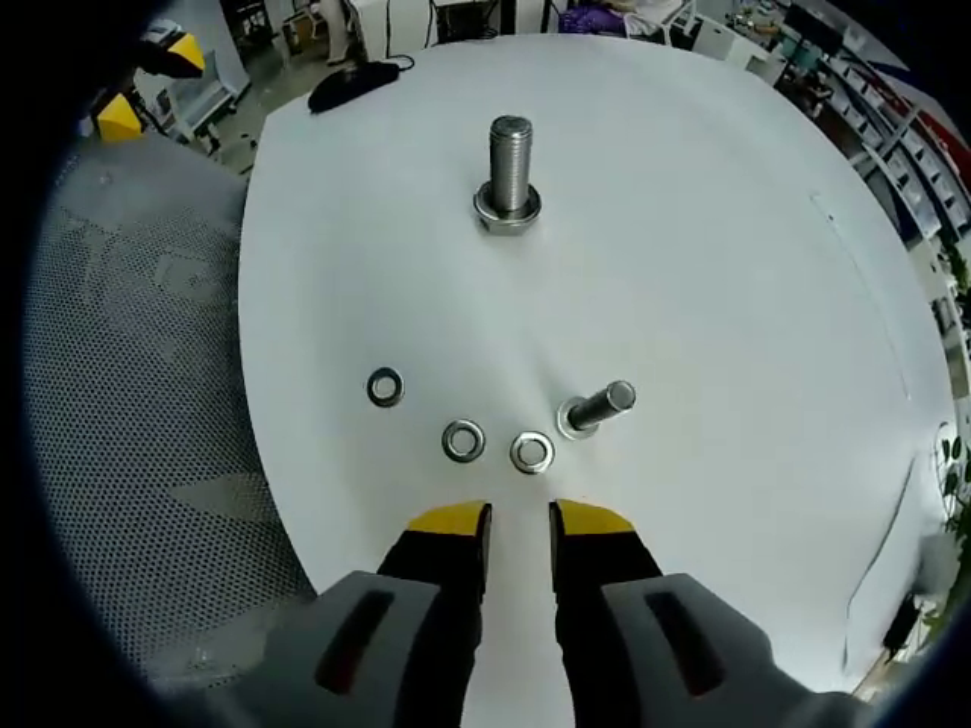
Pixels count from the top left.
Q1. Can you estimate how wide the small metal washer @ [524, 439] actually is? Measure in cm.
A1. 2.0 cm.

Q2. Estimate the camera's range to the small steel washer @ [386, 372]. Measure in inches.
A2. 5.9 in.

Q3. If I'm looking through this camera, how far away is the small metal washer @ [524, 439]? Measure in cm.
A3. 14.4 cm.

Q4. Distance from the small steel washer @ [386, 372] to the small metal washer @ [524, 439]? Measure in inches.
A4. 2.9 in.

